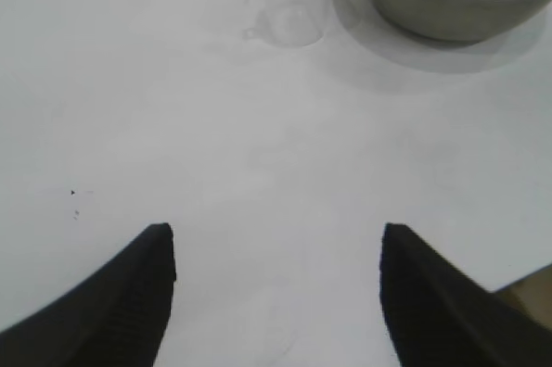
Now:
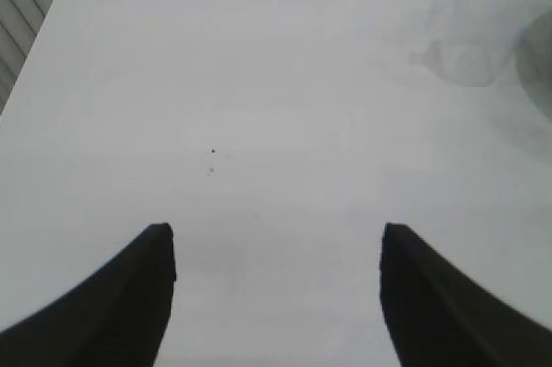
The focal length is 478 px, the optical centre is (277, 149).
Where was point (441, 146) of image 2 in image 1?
[295, 110]
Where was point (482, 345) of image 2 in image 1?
on the gripper
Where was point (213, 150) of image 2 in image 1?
[73, 192]
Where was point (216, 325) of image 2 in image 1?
out of view
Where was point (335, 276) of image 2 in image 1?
[237, 270]
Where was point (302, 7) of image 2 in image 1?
[118, 14]
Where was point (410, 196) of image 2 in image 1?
[283, 167]
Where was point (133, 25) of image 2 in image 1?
out of view
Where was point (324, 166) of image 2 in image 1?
[192, 167]
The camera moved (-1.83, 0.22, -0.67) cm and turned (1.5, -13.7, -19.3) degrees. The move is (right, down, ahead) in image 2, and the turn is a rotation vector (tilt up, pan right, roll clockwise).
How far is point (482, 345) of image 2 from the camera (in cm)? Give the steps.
Same point in image 1: it moves with the camera, so can't triangulate
Depth ≈ 7.1 cm
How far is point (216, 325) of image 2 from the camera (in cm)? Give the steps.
Same point in image 1: out of view, so can't triangulate
Depth ≈ 32.8 cm
